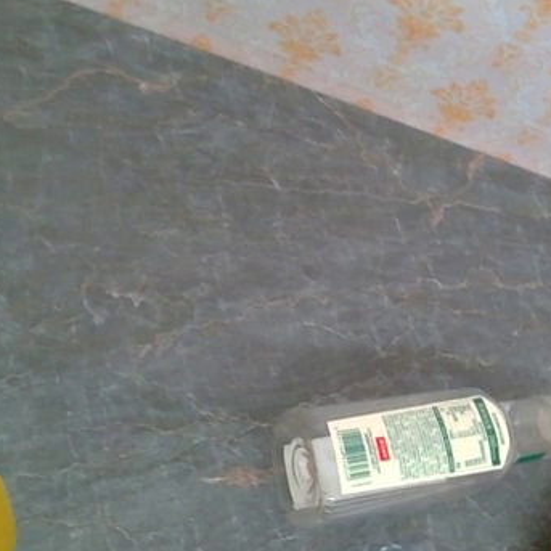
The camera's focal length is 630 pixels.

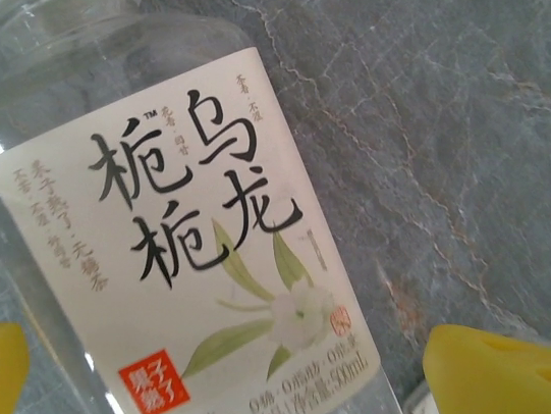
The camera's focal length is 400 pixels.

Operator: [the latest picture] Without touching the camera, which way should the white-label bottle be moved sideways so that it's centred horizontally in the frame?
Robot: Right
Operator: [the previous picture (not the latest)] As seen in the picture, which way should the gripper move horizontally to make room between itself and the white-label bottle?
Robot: Left
